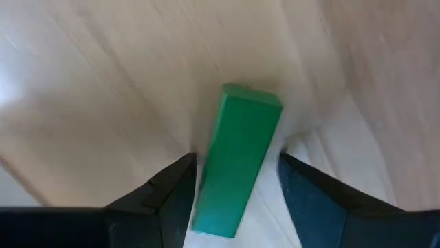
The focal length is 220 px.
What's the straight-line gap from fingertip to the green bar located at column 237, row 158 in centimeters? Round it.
2 cm

